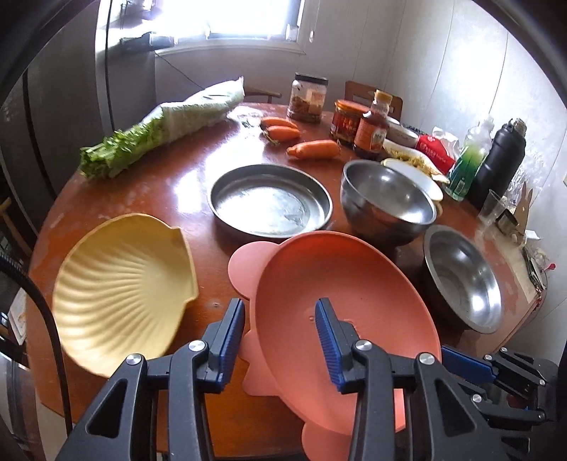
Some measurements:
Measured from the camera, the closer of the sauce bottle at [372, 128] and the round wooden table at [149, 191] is the round wooden table.
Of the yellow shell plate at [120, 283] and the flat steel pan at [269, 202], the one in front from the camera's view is the yellow shell plate.
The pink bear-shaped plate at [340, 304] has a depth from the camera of 15.6 centimetres.
